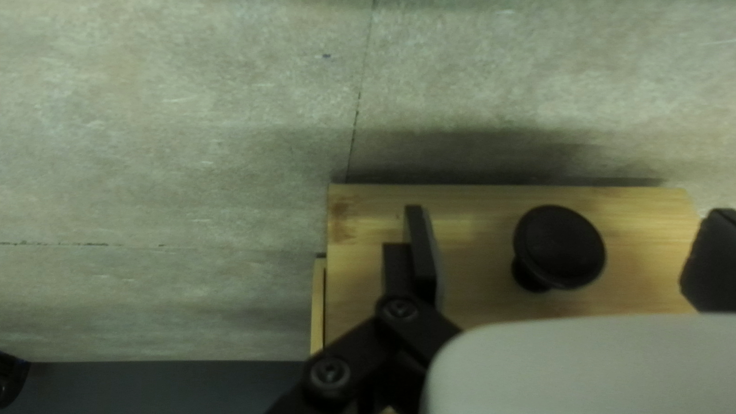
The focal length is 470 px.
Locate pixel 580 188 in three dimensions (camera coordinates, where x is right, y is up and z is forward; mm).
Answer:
(90, 8, 203)

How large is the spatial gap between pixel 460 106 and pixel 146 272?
223 millimetres

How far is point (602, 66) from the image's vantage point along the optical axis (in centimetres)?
15.2

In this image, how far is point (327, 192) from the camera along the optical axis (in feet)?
0.633

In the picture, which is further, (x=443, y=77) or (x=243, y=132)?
(x=243, y=132)

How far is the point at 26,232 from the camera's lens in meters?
0.238

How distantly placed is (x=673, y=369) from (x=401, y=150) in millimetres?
128

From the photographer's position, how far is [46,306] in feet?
1.115

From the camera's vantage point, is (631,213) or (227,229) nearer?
(631,213)

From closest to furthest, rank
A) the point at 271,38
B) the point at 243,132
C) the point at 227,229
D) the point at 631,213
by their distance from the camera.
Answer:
the point at 271,38 → the point at 243,132 → the point at 631,213 → the point at 227,229

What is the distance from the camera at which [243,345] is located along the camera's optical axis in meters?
0.465

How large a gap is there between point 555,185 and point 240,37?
0.150m

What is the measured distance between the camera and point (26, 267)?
27.7 centimetres

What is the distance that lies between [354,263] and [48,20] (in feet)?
0.395

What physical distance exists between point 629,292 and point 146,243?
0.231 meters

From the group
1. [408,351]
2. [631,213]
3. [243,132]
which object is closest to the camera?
[408,351]

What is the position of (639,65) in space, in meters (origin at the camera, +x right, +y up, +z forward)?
(0.086, 0.045, 0.152)

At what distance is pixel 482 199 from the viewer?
0.195 meters

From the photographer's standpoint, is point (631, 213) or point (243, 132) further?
point (631, 213)

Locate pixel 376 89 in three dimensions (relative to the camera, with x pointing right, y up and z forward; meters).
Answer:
(0.003, 0.039, 0.157)

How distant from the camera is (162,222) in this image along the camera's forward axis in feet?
0.764

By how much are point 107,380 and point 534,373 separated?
564 mm

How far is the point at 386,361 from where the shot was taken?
10.1 centimetres
